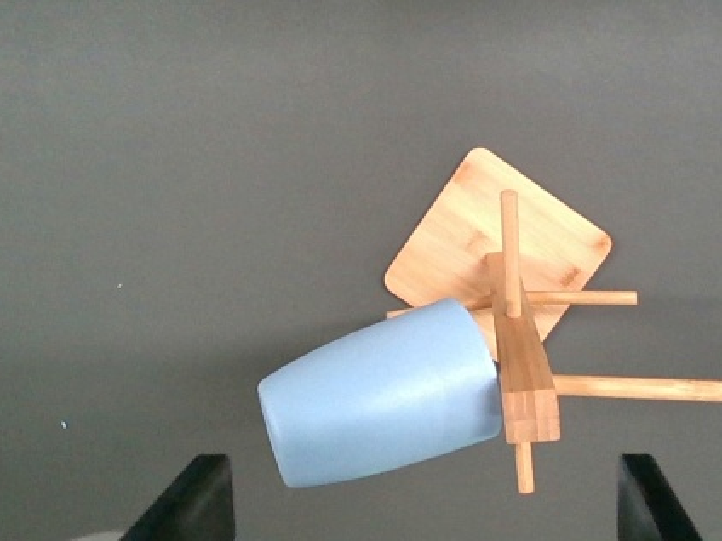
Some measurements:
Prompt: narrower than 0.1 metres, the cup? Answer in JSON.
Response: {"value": true}

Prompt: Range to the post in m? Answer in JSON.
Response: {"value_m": 0.318}

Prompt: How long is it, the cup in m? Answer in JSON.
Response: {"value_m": 0.109}

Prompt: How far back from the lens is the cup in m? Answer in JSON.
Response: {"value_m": 0.307}

